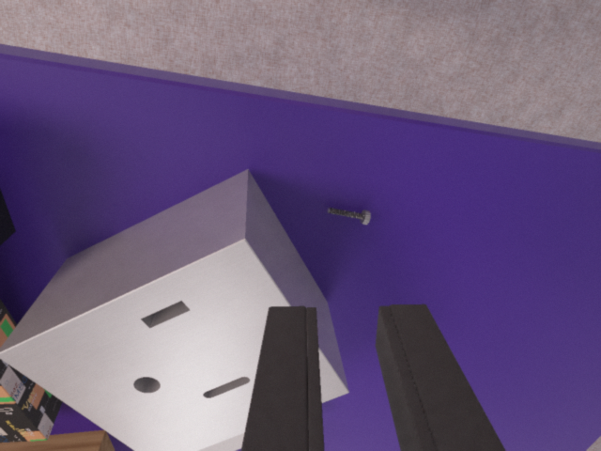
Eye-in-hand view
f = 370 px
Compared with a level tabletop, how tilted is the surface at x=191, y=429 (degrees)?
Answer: 0
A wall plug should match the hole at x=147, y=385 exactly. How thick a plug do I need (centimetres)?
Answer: 1.4
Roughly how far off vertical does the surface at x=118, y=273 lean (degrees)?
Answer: 0
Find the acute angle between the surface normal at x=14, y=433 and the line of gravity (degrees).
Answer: 9
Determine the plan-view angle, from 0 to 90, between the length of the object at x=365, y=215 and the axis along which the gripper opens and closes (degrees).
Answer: 16
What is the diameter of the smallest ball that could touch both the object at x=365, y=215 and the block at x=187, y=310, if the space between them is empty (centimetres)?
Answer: 3.2
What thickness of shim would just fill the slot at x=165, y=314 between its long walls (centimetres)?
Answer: 0.7
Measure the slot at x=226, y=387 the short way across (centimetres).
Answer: 0.7
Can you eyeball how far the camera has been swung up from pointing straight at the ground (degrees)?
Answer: 31
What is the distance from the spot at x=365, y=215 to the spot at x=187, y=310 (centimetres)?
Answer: 12.7
